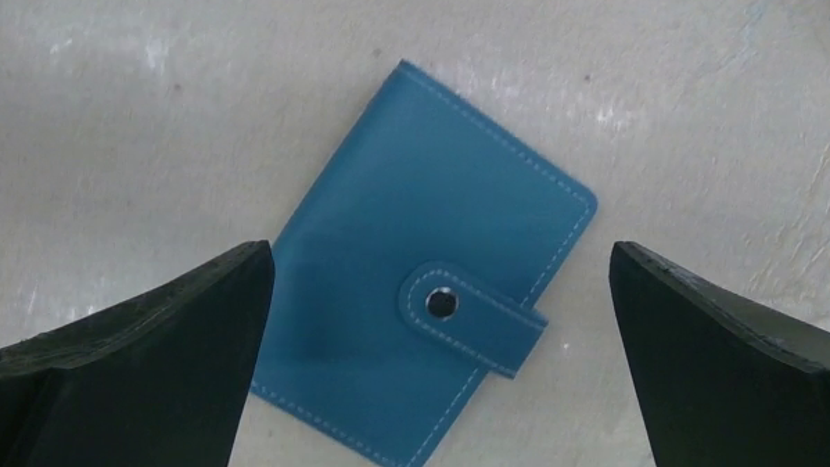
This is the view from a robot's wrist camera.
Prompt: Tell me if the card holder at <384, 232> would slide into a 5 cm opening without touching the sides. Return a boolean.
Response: False

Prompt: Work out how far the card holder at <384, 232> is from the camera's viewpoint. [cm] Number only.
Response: 17

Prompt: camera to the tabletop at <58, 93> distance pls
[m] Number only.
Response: 0.18

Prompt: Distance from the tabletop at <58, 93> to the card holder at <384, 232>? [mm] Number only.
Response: 105

